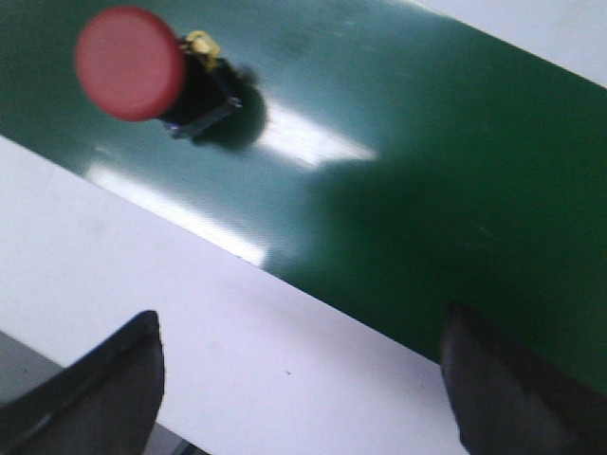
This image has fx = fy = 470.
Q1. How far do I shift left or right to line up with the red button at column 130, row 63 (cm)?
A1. left by 5.4 centimeters

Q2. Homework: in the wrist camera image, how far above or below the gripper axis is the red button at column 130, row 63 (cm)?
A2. up by 6.4 centimeters

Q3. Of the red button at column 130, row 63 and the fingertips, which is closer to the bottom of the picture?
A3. the fingertips

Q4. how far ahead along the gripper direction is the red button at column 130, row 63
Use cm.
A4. 4.9 centimeters

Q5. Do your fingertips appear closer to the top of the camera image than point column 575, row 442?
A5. yes

